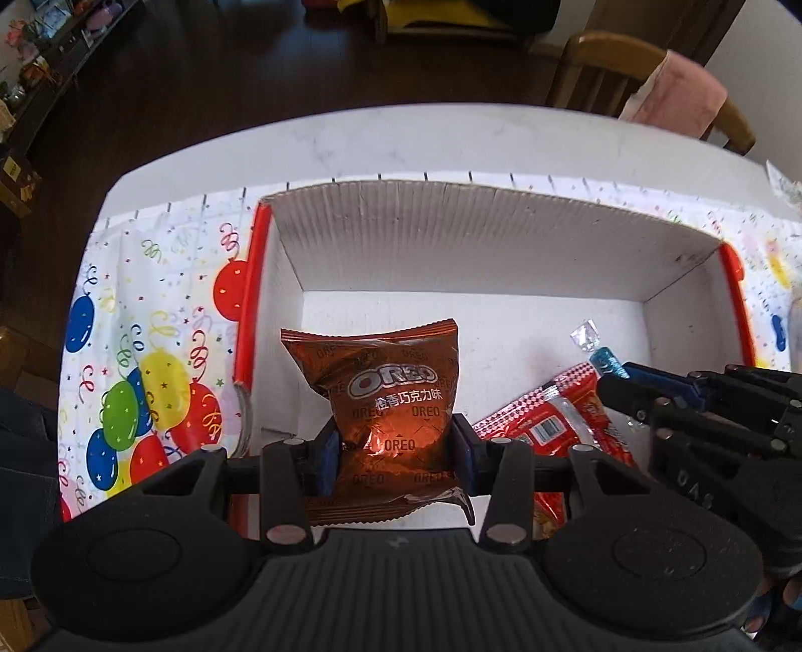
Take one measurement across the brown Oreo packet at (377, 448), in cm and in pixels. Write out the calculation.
True span ≈ 7.3 cm
Opposite edges: (369, 335), (383, 519)
Span in the image = √((383 − 369)² + (519 − 335)²) = 185 px
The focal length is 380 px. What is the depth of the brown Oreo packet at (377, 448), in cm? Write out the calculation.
Distance = focal length × true span ÷ span in the image = 380 × 7.3 ÷ 185 = 15.0 cm
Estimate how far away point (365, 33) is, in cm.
147.9
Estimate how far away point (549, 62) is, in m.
1.469
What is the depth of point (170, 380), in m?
0.234
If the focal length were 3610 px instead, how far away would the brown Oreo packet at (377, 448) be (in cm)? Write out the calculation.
Distance = focal length × true span ÷ span in the image = 3610 × 7.3 ÷ 185 = 142.4 cm
